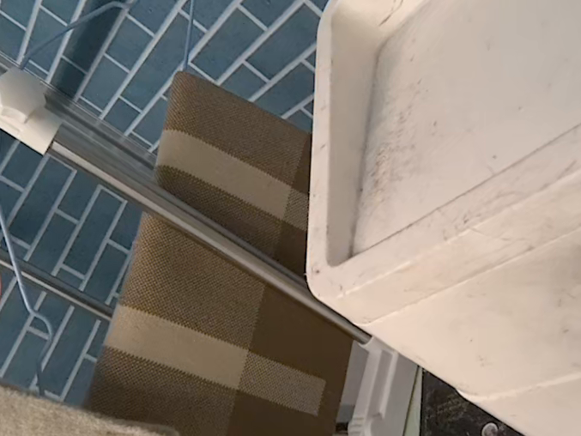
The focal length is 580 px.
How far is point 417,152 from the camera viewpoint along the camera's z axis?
0.261m

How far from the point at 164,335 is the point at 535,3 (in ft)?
1.061

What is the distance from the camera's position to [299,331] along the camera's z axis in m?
0.510

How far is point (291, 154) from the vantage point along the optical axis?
0.545m

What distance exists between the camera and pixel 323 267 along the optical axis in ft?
0.835

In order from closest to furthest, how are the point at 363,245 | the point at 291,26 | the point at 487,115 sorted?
the point at 487,115 → the point at 363,245 → the point at 291,26

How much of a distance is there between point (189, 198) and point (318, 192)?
0.740 ft

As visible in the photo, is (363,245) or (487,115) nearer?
(487,115)

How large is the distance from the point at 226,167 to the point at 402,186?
10.86 inches

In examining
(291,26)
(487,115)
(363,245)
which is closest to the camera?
(487,115)

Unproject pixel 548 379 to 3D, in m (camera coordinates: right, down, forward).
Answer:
(0.115, 0.068, 0.254)

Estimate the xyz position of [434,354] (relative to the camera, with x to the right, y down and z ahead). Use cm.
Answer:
(6.5, 5.8, 25.7)

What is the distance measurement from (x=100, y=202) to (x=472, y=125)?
27.40 inches

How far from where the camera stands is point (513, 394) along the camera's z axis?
267mm

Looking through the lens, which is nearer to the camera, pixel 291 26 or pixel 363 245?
pixel 363 245

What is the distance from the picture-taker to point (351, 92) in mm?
322

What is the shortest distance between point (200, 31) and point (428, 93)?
1.341 feet

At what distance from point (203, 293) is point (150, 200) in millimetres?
82

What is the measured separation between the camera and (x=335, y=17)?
1.137 feet

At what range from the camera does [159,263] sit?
0.454 m

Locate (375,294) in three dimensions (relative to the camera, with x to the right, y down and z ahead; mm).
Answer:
(35, 30, 233)

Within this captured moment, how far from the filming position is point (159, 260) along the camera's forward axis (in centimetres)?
45.5
